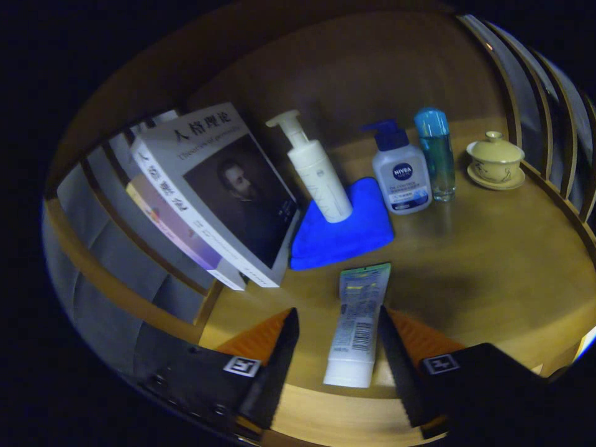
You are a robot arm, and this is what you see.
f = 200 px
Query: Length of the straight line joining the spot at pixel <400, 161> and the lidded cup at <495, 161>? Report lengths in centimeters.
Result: about 12.4 cm
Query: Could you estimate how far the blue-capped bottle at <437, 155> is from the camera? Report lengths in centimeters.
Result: about 16.5 cm
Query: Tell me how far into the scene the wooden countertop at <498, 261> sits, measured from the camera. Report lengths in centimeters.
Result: about 11.8 cm
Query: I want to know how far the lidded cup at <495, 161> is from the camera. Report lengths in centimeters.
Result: about 13.8 cm
